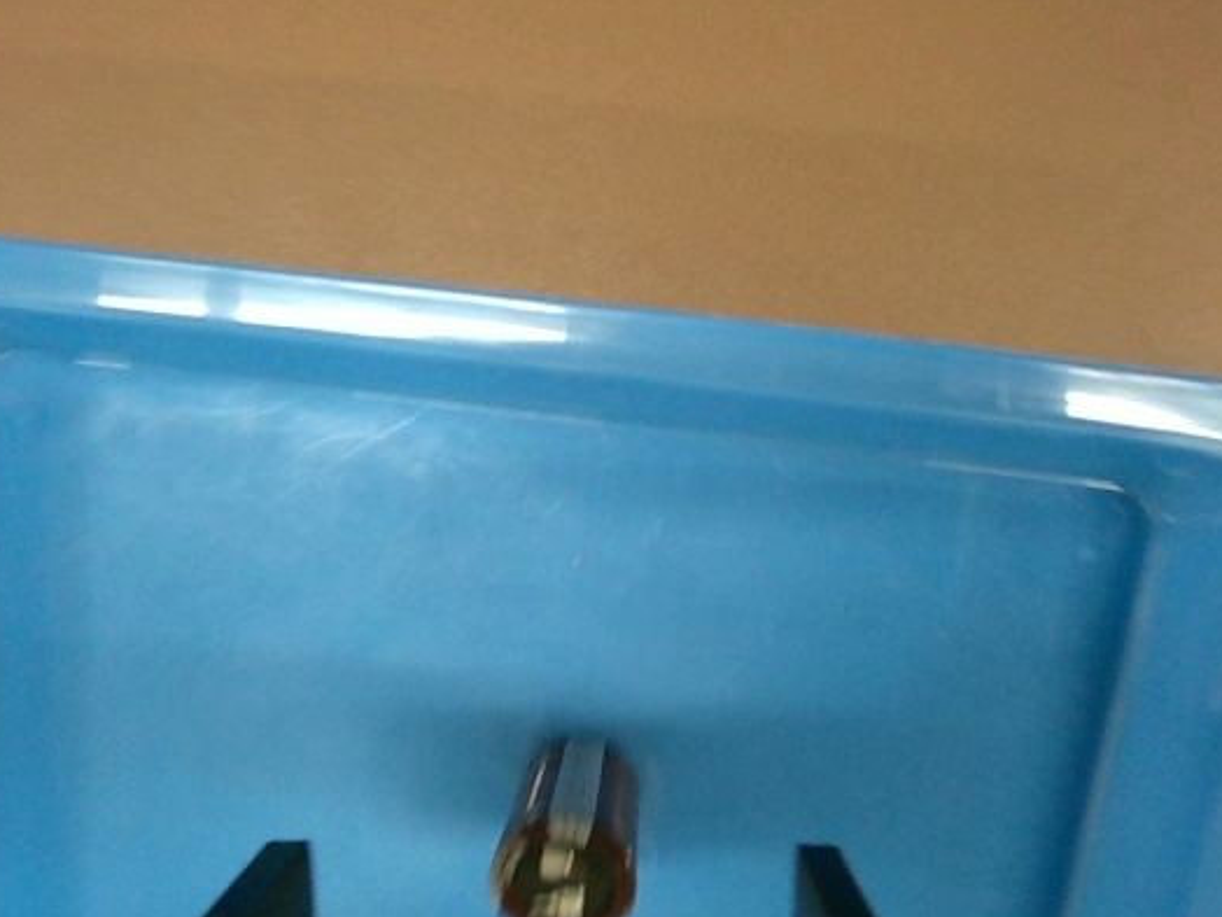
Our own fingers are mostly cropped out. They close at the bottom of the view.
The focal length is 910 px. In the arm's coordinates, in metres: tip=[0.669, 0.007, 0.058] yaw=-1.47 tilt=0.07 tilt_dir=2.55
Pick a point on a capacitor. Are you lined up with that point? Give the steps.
Capacitor: pixel (567, 843)
Where the gripper would land: (559, 868)
Error right in the picture ≈ 0.001 m
Error up in the picture ≈ 0.005 m
Picture right, in the arm's axes = (cos(yaw), sin(yaw)) = (cos(-1.47), sin(-1.47)) = (0.101, -0.995)
Picture up, in the arm's axes = (-sin(yaw), cos(yaw)) = (0.995, 0.101)
Move = error right · picture right + error up · picture up = 0.001 · (0.101, -0.995) + 0.005 · (0.995, 0.101) = (0.005, 0.000) m
Target = tip + move = (0.669, 0.007) + (0.005, 0.000) = (0.674, 0.007) m
Distance to move = √(0.005² + 0.000²) = 0.005 m
Lined up (within 0.02 m)? 0.005 < 0.02, so yes
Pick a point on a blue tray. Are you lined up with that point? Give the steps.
Blue tray: pixel (906, 598)
Where the gripper would land: (559, 868)
Error right in the picture ≈ 0.079 m
Error up in the picture ≈ 0.044 m
Picture right, in the arm's axes = (cos(yaw), sin(yaw)) = (cos(-1.47), sin(-1.47)) = (0.101, -0.995)
Picture up, in the arm's axes = (-sin(yaw), cos(yaw)) = (0.995, 0.101)
Move = error right · picture right + error up · picture up = 0.079 · (0.101, -0.995) + 0.044 · (0.995, 0.101) = (0.052, -0.074) m
Target = tip + move = (0.669, 0.007) + (0.052, -0.074) = (0.721, -0.067) m
Distance to move = √(0.052² + (-0.074)²) = 0.090 m
Lined up (within 0.02 m)? 0.090 ≥ 0.02, so no
